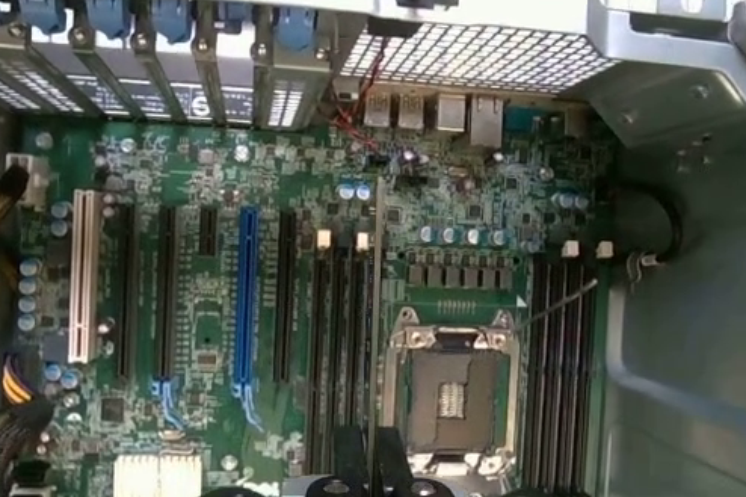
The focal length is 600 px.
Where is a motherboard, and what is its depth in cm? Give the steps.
Pixel: (239, 295)
Endpoints: (17, 340), (524, 324)
Span in pixels = sqrt((524 - 17)^2 + (340 - 324)^2) = 507 px
Actual span: about 27.2 cm
Depth = focal length * actual span / span in pixels = 600 * 27.2 / 507 = 32.2 cm
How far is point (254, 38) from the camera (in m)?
0.204
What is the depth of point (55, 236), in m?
0.301
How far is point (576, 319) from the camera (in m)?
0.337
